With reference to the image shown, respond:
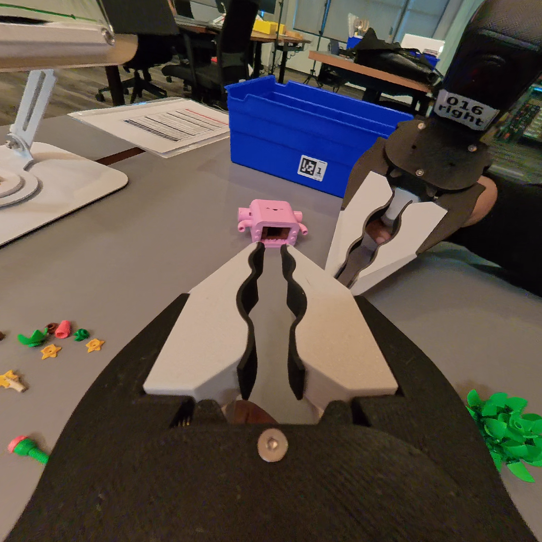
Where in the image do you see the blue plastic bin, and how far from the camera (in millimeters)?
(302, 126), 346 millimeters

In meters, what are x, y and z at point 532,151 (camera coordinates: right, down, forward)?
(4.394, -1.999, 4.145)

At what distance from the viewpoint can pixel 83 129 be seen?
1.350 feet

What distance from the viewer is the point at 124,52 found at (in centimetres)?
26.3

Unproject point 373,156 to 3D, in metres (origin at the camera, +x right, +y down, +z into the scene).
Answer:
(0.083, -0.092, 0.202)

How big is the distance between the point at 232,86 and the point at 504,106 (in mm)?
329

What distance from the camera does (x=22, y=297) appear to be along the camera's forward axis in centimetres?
19.3

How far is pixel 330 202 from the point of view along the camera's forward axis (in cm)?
38.7

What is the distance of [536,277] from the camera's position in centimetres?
27.8

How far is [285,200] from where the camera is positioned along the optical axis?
1.203 feet

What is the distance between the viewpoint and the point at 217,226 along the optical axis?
0.969ft

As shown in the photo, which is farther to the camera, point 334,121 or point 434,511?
point 334,121

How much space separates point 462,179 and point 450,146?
28 mm

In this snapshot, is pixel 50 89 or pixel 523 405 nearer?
pixel 523 405

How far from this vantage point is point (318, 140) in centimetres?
35.2

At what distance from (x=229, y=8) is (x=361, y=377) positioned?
221.6cm

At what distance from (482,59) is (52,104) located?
10.207ft

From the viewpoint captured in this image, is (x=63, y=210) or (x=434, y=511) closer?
(x=434, y=511)
